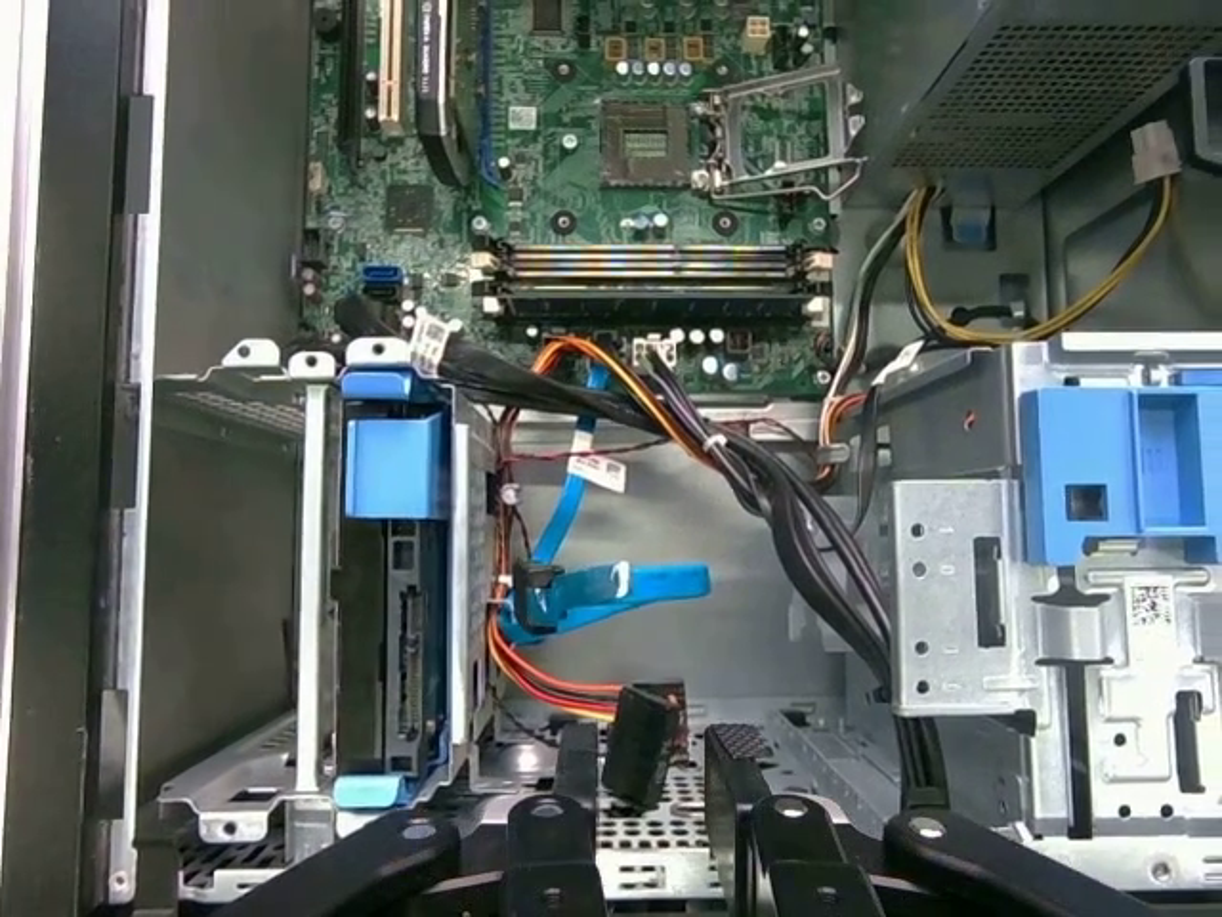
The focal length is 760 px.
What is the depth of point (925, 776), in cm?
21.0
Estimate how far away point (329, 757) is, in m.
0.202
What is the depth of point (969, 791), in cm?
21.9
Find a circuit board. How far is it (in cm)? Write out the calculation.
Position in the image: (587, 144)
Opposite edges: (308, 198), (821, 198)
Span in the image = 821 - 308 = 513 px
Physical span ≈ 23.8 cm
Distance from the camera = focal length × physical span / span in the image = 760 × 23.8 / 513 = 35.3 cm
